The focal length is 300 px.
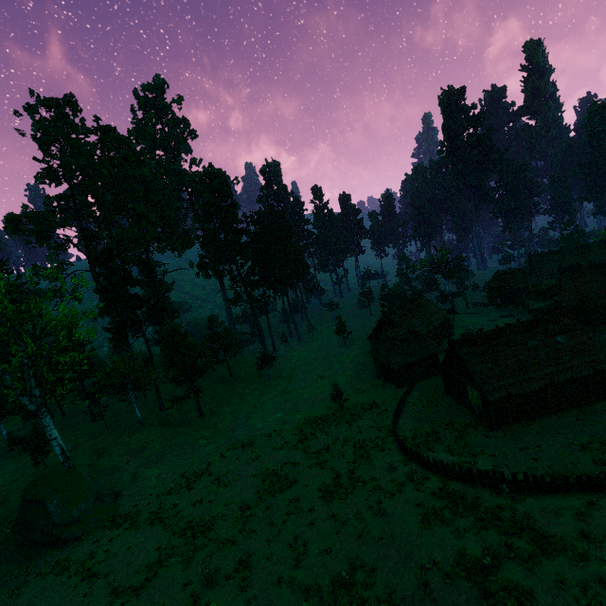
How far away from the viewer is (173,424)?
41.3m

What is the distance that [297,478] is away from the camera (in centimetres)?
2716

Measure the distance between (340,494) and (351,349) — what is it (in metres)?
33.6

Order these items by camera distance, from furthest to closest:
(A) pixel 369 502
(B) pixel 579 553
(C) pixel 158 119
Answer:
(C) pixel 158 119, (A) pixel 369 502, (B) pixel 579 553

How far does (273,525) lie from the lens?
22.6 meters

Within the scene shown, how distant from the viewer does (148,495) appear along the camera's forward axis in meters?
30.0

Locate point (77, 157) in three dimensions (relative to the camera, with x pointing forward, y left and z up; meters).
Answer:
(51.06, 38.06, 24.49)

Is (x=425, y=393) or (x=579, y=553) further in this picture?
(x=425, y=393)

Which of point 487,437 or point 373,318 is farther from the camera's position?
point 373,318

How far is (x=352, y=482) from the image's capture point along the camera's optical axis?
24688 mm

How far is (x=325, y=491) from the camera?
2461 cm

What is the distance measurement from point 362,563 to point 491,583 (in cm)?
689

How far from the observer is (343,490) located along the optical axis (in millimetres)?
24172

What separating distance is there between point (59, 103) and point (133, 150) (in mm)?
14346

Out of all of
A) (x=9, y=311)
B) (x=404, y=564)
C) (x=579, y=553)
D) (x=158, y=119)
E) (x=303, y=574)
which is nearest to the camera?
(x=579, y=553)

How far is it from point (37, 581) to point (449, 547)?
2933 cm

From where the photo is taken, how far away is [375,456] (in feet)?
87.8

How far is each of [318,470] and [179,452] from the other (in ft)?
61.1

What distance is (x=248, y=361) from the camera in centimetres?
5862

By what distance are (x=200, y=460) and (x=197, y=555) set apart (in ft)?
43.5

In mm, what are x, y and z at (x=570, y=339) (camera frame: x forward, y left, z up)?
(29578, -26112, -3559)

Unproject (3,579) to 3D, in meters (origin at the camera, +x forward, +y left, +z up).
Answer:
(24.02, 23.75, -21.88)

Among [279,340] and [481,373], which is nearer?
[481,373]
